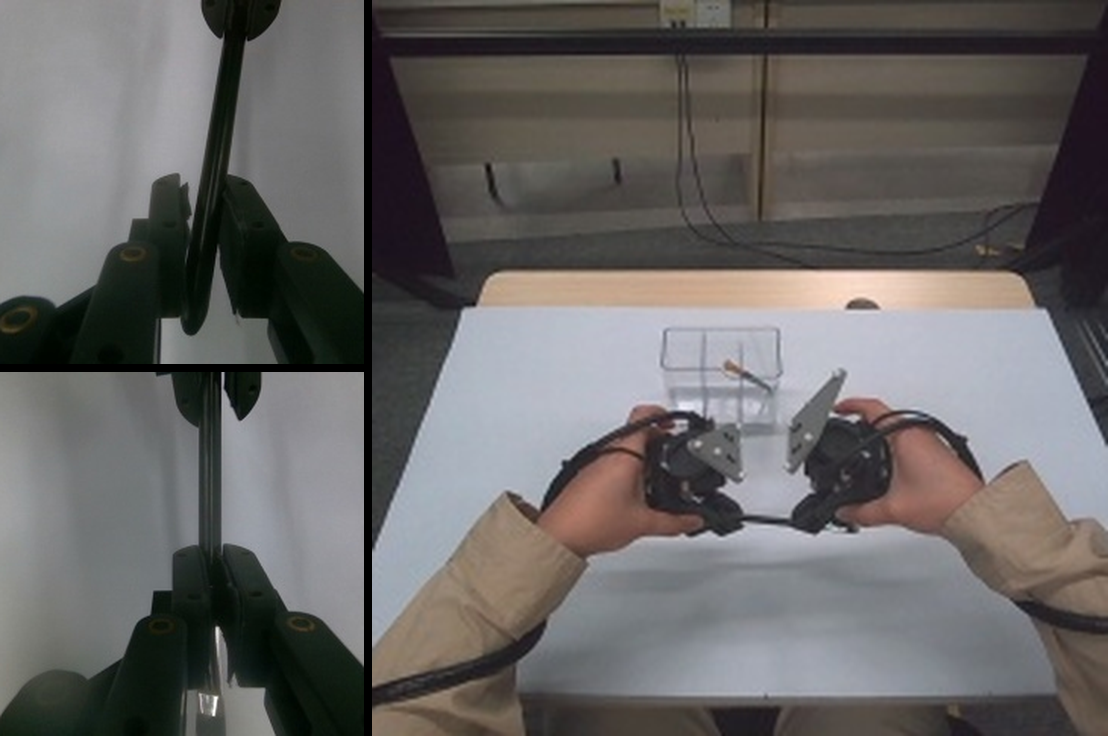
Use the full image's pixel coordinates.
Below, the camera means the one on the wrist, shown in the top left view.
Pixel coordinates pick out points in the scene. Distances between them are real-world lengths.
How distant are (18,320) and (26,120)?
0.138 metres

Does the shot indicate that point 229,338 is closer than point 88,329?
No

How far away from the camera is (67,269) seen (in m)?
0.151

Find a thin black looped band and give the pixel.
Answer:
[216,174]

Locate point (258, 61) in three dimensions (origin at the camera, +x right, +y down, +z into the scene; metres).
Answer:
(0.042, -0.066, 0.181)

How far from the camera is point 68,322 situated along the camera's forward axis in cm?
6.0

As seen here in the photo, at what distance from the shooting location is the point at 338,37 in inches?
7.33

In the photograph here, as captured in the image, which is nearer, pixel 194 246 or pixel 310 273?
pixel 310 273

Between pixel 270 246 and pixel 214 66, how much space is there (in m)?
0.131

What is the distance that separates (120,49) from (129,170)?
71mm

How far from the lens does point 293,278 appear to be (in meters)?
0.064

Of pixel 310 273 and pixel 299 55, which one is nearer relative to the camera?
pixel 310 273

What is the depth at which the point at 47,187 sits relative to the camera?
0.527 feet

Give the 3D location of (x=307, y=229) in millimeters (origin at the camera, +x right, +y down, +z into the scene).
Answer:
(59, 23, 158)

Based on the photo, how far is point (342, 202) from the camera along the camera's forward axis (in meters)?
0.162

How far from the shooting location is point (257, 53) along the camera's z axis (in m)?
0.182

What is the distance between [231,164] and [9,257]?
11.6 cm

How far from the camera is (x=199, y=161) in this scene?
0.544ft
